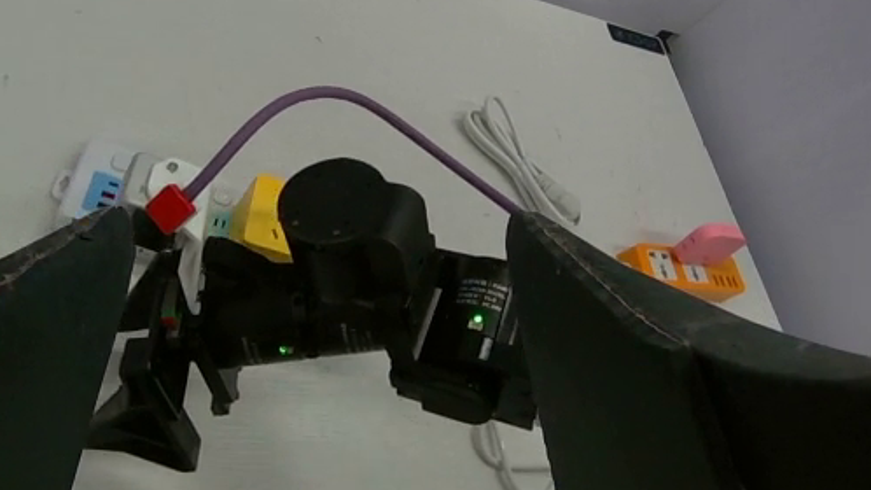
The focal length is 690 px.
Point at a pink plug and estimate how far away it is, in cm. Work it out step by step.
Pixel: (710, 242)
Edges: (684, 261), (735, 227)
Size in the image = √((735 - 684)² + (261 - 227)²) = 61 px
Real size ≈ 6.4 cm
Distance from the camera = focal length × real size / size in the image = 690 × 6.4 / 61 = 72.4 cm
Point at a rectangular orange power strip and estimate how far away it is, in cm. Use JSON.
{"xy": [714, 282], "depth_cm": 76.7}
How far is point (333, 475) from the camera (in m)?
0.518
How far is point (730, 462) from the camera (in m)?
0.065
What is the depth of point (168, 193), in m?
0.342
